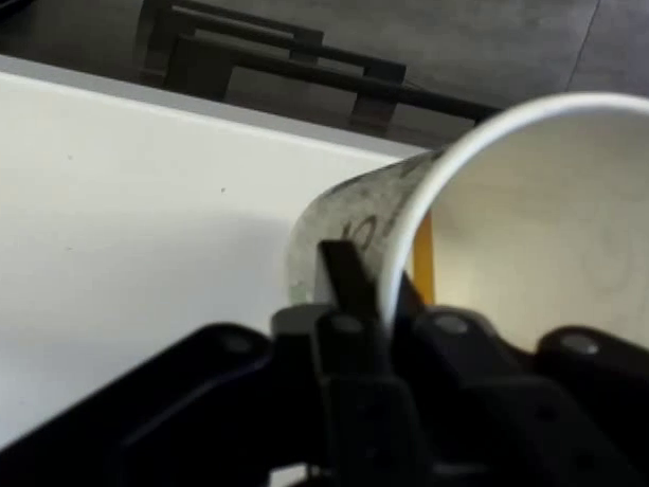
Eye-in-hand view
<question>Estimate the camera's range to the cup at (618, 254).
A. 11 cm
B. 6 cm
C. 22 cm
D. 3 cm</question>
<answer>C. 22 cm</answer>
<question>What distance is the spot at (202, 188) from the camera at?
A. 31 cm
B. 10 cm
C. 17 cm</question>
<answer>A. 31 cm</answer>
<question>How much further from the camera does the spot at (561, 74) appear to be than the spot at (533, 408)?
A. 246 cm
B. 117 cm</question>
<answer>B. 117 cm</answer>
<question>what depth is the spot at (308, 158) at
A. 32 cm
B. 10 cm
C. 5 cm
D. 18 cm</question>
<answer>A. 32 cm</answer>
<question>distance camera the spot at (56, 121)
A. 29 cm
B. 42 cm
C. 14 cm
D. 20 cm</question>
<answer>A. 29 cm</answer>
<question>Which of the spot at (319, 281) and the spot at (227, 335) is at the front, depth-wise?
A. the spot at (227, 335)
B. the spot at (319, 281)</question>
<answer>A. the spot at (227, 335)</answer>
